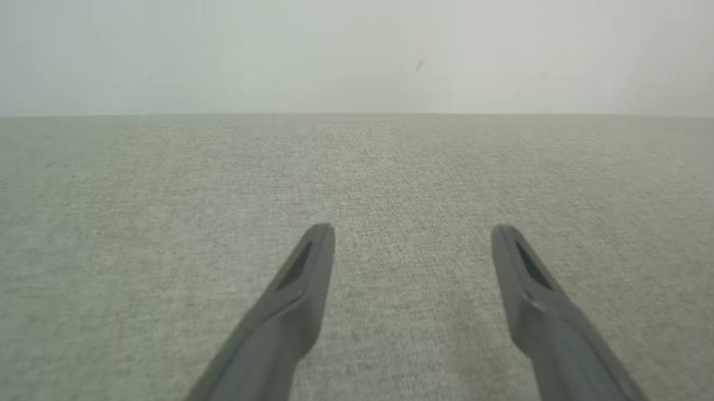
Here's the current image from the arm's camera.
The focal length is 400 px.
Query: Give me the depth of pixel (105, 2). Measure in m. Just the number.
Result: 0.393
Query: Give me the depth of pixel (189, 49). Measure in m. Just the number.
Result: 0.426
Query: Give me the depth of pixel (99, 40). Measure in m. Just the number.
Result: 0.407
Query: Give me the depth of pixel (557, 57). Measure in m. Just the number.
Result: 0.506
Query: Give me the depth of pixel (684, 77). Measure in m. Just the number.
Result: 0.563
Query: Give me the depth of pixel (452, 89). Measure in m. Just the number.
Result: 0.501
